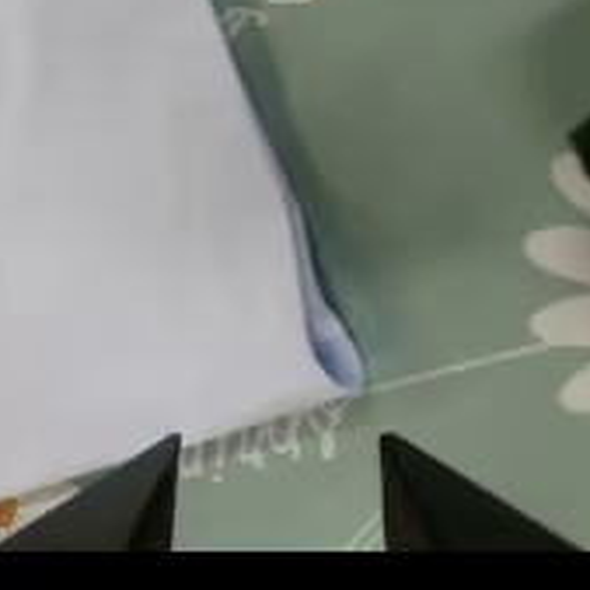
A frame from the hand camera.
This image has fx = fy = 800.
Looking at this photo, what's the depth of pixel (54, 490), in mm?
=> 338 millimetres
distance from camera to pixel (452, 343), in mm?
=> 227 millimetres
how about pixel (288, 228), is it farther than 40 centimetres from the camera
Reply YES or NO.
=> NO
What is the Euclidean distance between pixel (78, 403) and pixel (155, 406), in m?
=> 0.039 metres
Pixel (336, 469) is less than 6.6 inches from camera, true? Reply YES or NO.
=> NO
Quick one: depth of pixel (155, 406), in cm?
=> 28.8 centimetres
